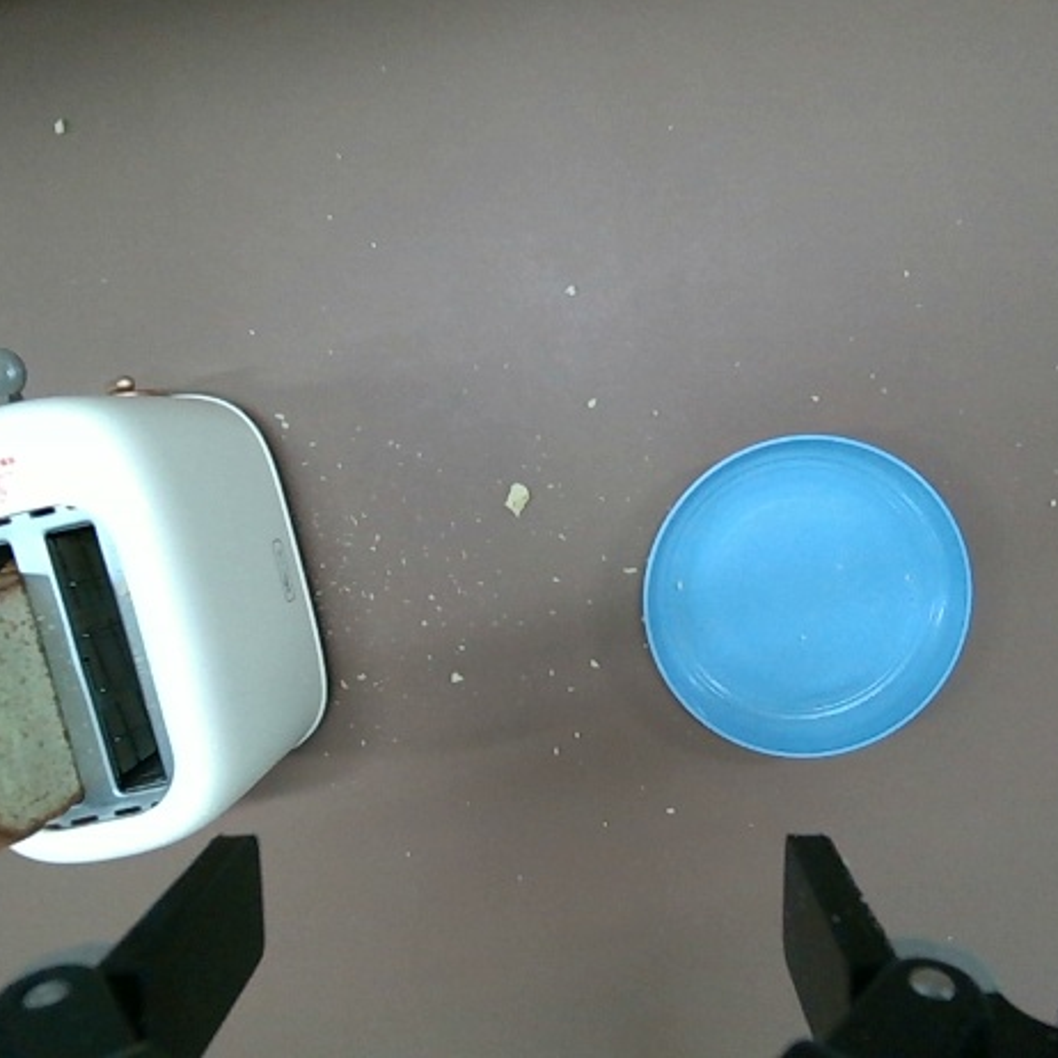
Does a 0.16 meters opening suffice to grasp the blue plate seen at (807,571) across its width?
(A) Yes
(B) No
(B)

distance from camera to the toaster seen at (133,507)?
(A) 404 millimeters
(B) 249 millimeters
(A)

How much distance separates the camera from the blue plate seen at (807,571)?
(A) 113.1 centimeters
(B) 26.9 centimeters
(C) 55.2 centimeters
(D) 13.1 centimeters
(C)

